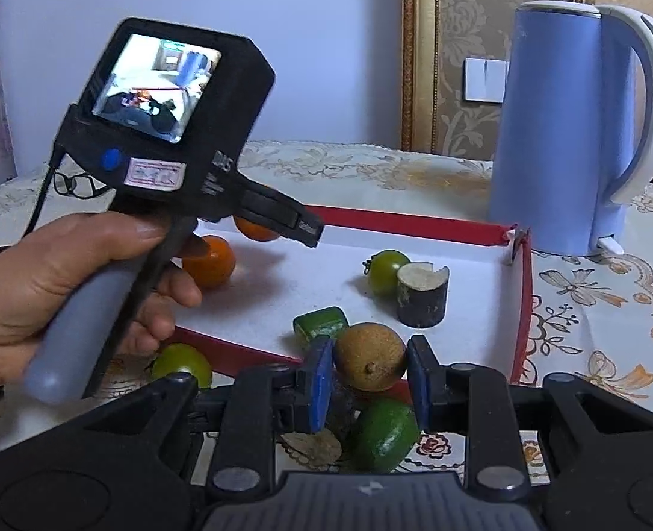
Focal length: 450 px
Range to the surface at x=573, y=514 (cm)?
It's roughly 4.5 cm from the lens.
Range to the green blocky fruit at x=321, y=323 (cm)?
It's roughly 26.3 cm from the lens.
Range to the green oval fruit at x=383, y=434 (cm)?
It's roughly 19.6 cm from the lens.
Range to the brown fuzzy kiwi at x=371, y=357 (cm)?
It's roughly 13.2 cm from the lens.
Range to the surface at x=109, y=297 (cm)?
It's roughly 19.1 cm from the lens.
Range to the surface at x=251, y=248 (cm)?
It's roughly 41.2 cm from the lens.
